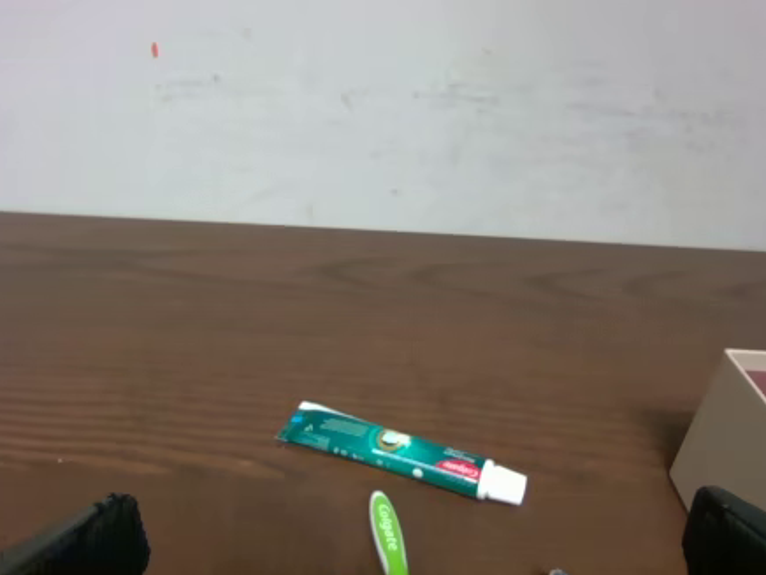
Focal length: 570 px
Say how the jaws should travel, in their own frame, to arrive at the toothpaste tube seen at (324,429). Left 4 cm, down 13 cm and forward 20 cm.
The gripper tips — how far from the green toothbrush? 19 cm.
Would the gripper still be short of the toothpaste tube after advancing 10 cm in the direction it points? Yep.
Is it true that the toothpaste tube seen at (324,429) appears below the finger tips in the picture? Nope.
